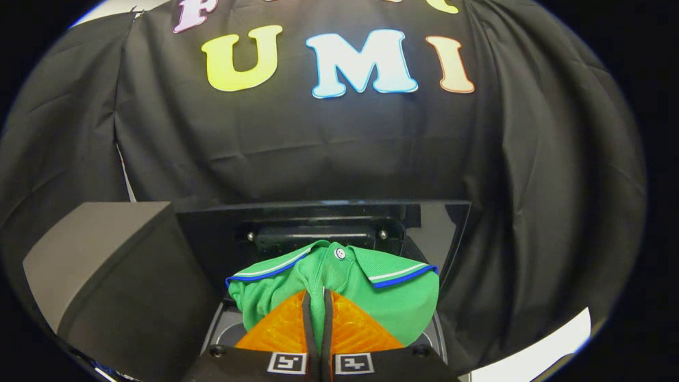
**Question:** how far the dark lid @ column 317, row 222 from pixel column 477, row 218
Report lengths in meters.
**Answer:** 0.911 m

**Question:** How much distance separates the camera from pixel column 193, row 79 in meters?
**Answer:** 0.641 m

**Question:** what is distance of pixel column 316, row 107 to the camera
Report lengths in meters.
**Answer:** 0.713 m

